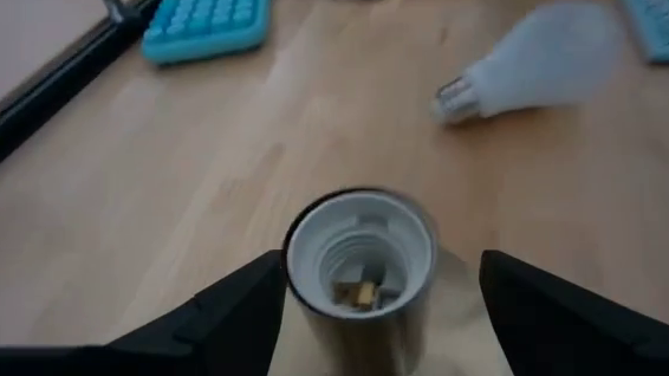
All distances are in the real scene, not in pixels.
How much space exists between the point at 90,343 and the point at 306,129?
164mm

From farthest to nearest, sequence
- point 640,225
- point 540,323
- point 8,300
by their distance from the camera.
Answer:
1. point 8,300
2. point 640,225
3. point 540,323

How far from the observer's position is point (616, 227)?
0.172 meters

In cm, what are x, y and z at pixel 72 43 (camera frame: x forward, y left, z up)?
(38.5, 25.5, 14.1)

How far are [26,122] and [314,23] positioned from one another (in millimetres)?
245

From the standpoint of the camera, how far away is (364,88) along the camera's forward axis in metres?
0.275

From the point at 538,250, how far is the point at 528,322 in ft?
0.343

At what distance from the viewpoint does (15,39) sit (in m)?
0.415

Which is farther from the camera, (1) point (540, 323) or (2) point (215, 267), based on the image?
(2) point (215, 267)

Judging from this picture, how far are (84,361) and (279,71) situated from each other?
0.293 meters

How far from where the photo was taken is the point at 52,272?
20.9 cm

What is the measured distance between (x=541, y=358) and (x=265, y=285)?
6.1 cm

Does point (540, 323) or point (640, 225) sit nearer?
point (540, 323)

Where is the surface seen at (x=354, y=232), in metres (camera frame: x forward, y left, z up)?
(0.107, -0.006, -0.012)

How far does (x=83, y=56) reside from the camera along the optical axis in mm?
339

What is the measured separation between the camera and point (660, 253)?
0.526ft

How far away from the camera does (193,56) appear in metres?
0.328

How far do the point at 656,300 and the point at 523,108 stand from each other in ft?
0.427

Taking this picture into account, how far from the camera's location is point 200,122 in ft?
0.913

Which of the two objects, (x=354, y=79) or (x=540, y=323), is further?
(x=354, y=79)

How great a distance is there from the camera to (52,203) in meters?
0.246

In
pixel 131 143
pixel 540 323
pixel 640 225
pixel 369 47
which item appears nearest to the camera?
pixel 540 323

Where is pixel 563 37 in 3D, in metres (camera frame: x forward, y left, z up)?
(0.207, -0.126, 0.083)
